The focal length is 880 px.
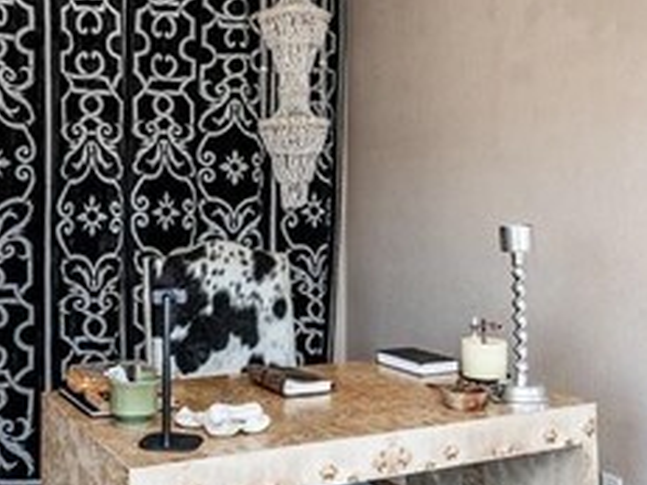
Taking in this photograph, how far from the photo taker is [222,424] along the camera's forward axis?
1.81 metres

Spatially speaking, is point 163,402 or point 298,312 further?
point 298,312

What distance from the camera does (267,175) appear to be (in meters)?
3.82

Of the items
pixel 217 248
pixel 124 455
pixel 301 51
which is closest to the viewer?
pixel 124 455

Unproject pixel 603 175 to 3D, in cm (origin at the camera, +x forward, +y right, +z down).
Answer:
(283, 85, -21)

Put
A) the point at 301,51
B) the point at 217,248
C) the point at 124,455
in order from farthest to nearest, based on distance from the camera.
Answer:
1. the point at 301,51
2. the point at 217,248
3. the point at 124,455

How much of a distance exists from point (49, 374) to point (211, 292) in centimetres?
96

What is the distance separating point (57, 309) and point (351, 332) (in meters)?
1.36

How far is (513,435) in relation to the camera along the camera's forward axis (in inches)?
80.8

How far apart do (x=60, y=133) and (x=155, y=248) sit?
601 millimetres

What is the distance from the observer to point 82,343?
11.1ft

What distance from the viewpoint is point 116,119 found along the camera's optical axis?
345cm

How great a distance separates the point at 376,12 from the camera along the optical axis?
3.86m

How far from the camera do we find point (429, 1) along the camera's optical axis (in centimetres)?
354

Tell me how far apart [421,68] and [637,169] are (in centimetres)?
112

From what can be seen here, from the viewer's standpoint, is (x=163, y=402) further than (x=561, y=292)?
No

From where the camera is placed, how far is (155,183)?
3549 mm

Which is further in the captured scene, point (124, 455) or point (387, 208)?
point (387, 208)

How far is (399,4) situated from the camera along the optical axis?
12.2 ft

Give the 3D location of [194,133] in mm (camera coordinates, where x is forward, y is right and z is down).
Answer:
(3635, -548, -454)

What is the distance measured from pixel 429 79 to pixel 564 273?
1014mm

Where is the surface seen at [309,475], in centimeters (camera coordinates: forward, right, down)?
(178, -3, 47)

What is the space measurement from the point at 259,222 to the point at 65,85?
1.01 metres
